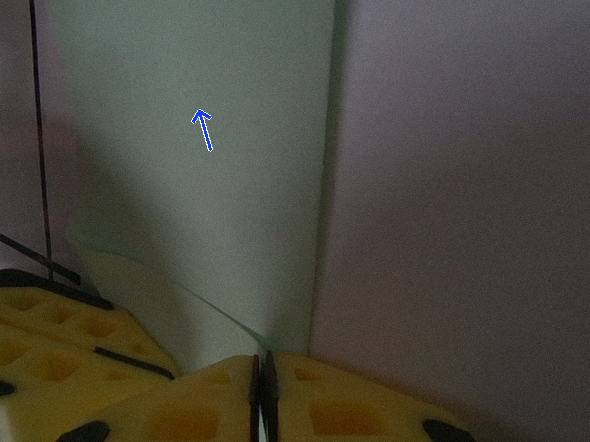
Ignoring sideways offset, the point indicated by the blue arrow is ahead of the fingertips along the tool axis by 3.3 centimetres.
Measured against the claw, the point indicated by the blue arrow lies left.
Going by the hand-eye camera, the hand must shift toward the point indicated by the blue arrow up.
